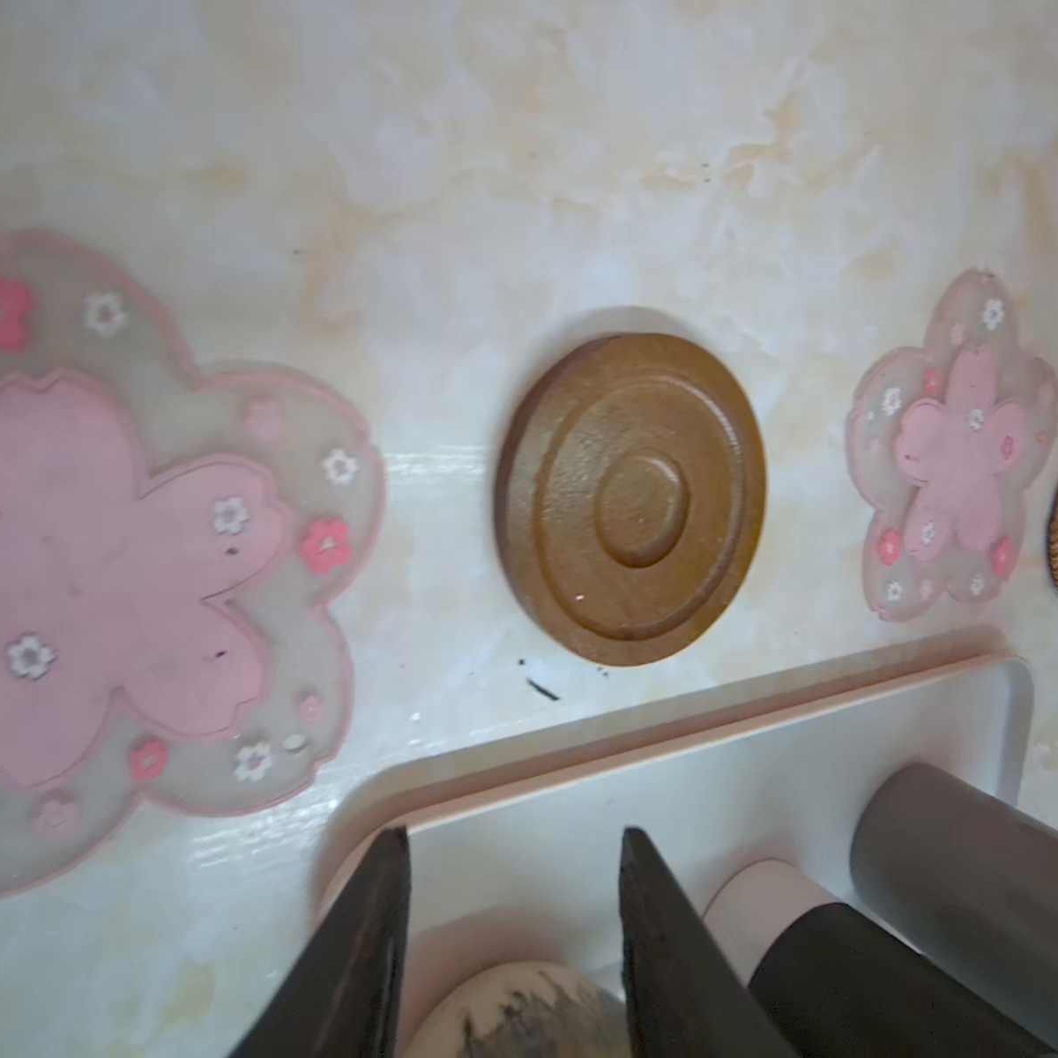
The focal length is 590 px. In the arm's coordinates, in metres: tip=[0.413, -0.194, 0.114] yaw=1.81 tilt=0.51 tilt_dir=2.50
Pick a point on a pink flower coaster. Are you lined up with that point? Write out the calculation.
Pink flower coaster: pixel (951, 420)
Where the gripper would land: (382, 644)
Error right in the picture ≈ 0.270 m
Error up in the picture ≈ 0.065 m
Picture right, in the arm's axes = (cos(yaw), sin(yaw)) = (cos(1.81), sin(1.81)) = (-0.237, 0.972)
Picture up, in the arm's axes = (-sin(yaw), cos(yaw)) = (-0.972, -0.237)
Move = error right * picture right + error up * picture up = 0.270 * (-0.237, 0.972) + 0.065 * (-0.972, -0.237) = (-0.127, 0.247) m
New position = tip + move = (0.413, -0.194) + (-0.127, 0.247) = (0.286, 0.053) m
Distance to move = sqrt((-0.127)^2 + 0.247^2) = 0.278 m
Lined up (within 0.02 m)? 0.278 >= 0.02, so no
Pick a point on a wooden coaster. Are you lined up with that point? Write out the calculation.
Wooden coaster: pixel (634, 460)
Where the gripper would land: (382, 644)
Error right in the picture ≈ 0.085 m
Error up in the picture ≈ 0.052 m
Picture right, in the arm's axes = (cos(yaw), sin(yaw)) = (cos(1.81), sin(1.81)) = (-0.237, 0.972)
Picture up, in the arm's axes = (-sin(yaw), cos(yaw)) = (-0.972, -0.237)
Move = error right * picture right + error up * picture up = 0.085 * (-0.237, 0.972) + 0.052 * (-0.972, -0.237) = (-0.071, 0.070) m
New position = tip + move = (0.413, -0.194) + (-0.071, 0.070) = (0.342, -0.124) m
Distance to move = sqrt((-0.071)^2 + 0.070^2) = 0.100 m
Lined up (within 0.02 m)? 0.100 >= 0.02, so no
